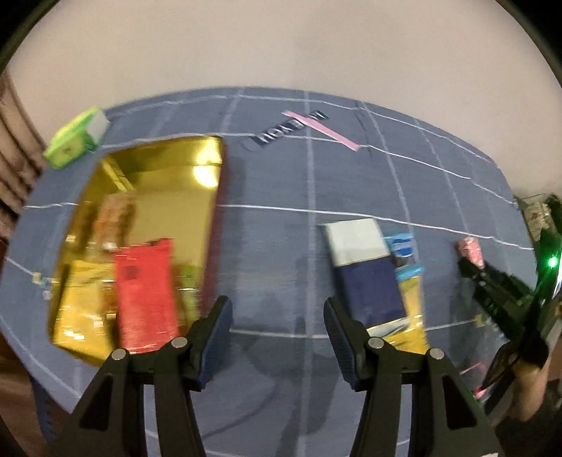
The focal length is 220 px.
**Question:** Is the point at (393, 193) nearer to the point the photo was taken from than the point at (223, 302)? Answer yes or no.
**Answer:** no

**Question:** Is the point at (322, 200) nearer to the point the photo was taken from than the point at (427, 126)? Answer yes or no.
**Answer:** yes

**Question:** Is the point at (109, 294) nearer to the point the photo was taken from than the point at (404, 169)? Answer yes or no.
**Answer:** yes

